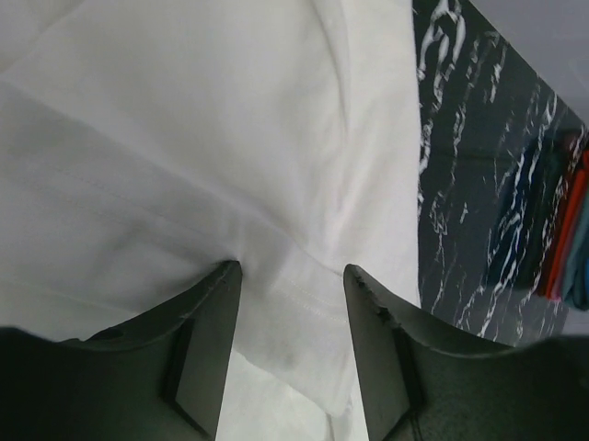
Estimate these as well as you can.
The point at x=124, y=32 is how far from the camera? -> 107mm.
Where along the depth axis is the point at x=173, y=142, counting from the camera? -> 124mm.
what depth is the cloth at x=231, y=138 at -> 137mm.
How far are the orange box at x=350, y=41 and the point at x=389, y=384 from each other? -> I can't tell, because I don't see any orange box.
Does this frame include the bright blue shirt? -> Nope.
